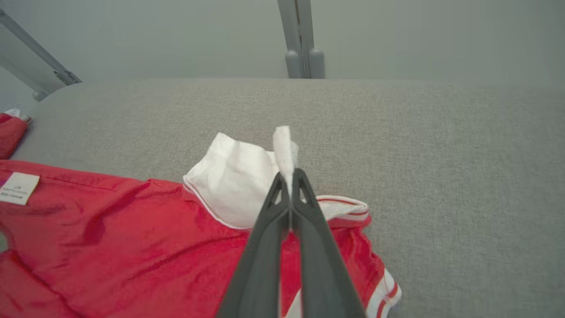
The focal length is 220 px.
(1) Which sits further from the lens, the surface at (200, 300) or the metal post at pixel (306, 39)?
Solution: The metal post at pixel (306, 39) sits farther back.
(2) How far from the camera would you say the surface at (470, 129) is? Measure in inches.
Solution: The surface at (470, 129) sits about 9.1 in away.
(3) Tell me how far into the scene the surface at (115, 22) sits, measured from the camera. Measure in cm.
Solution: Depth: 61.2 cm.
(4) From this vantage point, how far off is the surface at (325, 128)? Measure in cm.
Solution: About 25.9 cm from the camera.
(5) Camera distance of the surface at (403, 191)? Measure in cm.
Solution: The surface at (403, 191) sits about 20.2 cm away.
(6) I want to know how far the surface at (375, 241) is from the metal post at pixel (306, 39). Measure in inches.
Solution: Best guess: 20.8 in.
